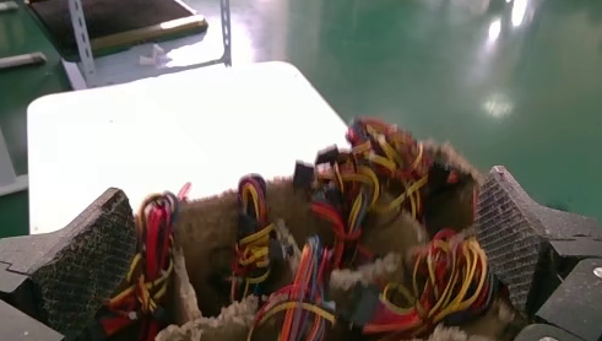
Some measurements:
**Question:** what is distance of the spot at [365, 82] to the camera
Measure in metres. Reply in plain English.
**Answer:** I'd say 2.55 m.

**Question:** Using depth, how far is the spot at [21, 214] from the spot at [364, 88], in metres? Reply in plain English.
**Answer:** It's about 1.54 m.

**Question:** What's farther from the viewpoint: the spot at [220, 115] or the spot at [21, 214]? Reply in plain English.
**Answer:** The spot at [21, 214] is more distant.

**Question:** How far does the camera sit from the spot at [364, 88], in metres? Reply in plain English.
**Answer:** 2.49 m, roughly.

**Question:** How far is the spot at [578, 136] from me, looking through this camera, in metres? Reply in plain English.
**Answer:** I'd say 2.31 m.

